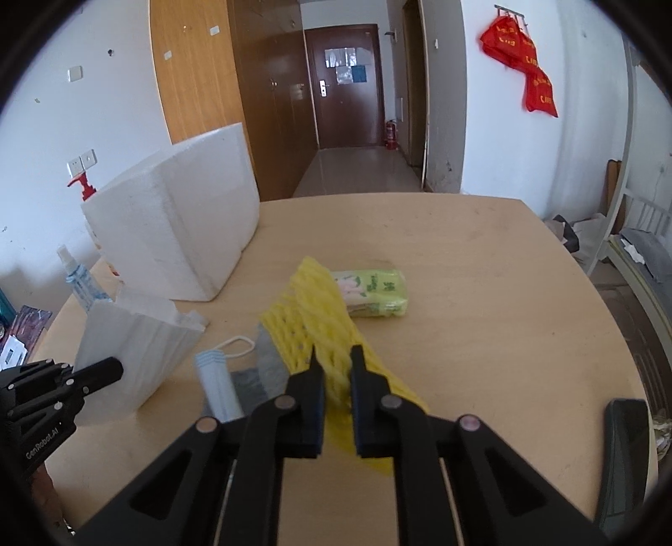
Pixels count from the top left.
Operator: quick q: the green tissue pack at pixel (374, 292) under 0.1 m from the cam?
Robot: no
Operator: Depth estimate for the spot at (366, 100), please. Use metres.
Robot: ~2.971 m
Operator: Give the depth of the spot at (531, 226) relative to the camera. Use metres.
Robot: ~0.320 m
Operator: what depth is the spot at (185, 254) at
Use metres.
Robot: ~0.216 m
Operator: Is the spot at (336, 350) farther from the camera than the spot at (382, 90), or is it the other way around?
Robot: the spot at (382, 90)
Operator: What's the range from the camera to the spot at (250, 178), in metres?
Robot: ~0.316 m
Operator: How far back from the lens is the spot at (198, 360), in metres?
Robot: ~0.145 m
